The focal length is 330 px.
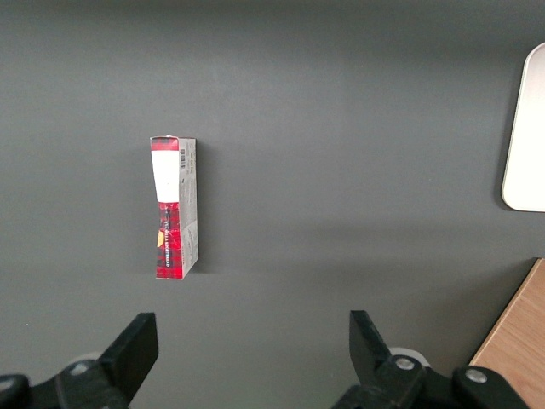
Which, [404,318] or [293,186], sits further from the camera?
[404,318]

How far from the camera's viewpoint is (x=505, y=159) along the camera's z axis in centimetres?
54.0

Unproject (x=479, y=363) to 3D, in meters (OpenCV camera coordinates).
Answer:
(0.328, 0.248, 0.528)

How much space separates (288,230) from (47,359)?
524 millimetres

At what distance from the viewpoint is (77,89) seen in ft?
1.719

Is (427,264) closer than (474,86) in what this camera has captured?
No

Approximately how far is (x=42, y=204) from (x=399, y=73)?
0.631 meters

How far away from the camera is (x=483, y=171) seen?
0.545 meters

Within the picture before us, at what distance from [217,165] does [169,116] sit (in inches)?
4.31

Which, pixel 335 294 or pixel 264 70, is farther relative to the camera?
pixel 335 294

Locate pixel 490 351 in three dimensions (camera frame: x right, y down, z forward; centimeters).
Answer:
(35.1, 23.2, 53.5)

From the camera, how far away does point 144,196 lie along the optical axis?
1.832ft

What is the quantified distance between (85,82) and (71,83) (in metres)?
0.022

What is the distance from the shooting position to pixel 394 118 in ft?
1.737

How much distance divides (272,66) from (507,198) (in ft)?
1.465

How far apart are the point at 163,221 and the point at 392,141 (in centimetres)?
38.0

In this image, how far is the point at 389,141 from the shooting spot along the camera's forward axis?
1.762 feet

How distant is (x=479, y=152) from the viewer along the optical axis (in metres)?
0.539

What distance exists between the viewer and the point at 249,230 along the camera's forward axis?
571 millimetres

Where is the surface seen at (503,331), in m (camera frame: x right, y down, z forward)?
(0.380, 0.202, 0.545)

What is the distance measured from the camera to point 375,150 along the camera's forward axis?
21.29 inches
